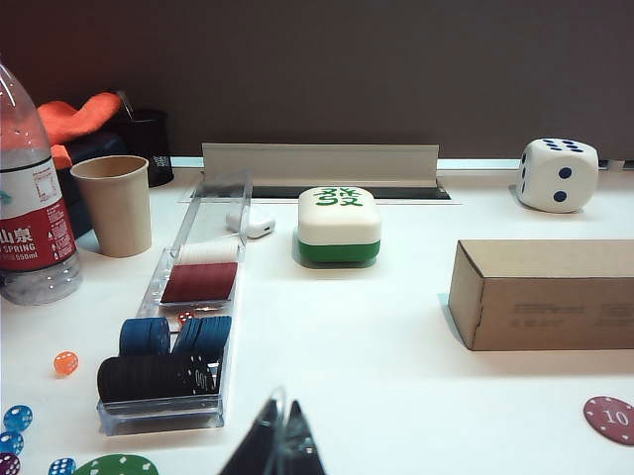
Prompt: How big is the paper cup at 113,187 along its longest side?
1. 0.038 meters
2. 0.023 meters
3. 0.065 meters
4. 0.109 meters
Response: 4.

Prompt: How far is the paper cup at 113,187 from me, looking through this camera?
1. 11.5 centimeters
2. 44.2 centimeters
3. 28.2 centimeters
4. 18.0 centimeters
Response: 2.

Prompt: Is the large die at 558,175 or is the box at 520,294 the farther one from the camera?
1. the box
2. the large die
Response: 2.

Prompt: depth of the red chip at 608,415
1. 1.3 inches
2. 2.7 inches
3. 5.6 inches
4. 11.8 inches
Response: 4.

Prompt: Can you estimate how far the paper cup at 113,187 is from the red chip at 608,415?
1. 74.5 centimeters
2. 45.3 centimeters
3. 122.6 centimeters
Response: 2.

